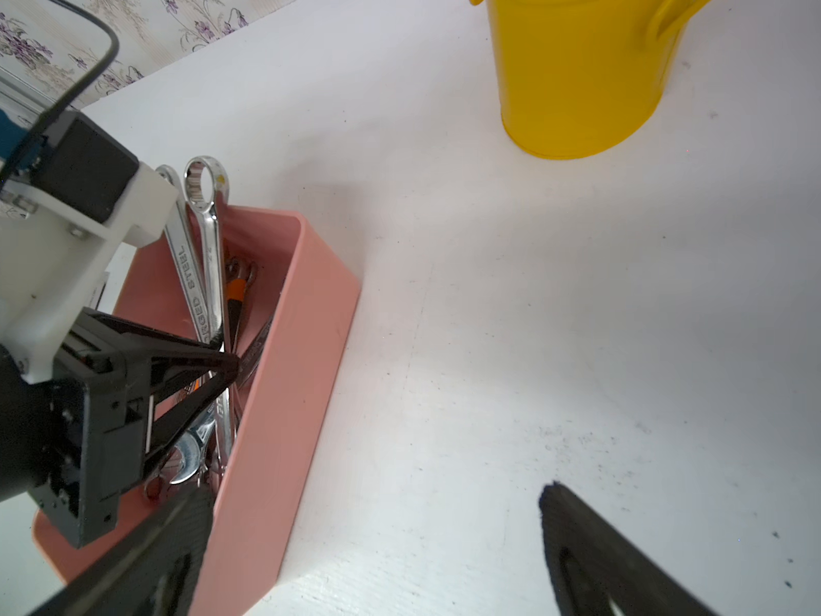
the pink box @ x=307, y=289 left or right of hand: left
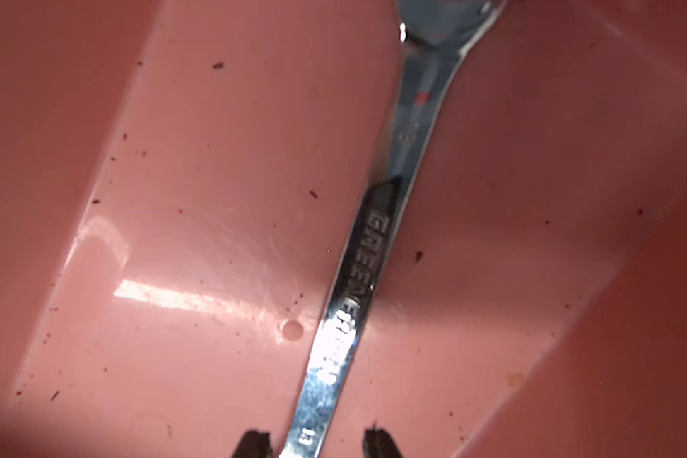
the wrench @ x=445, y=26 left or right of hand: right
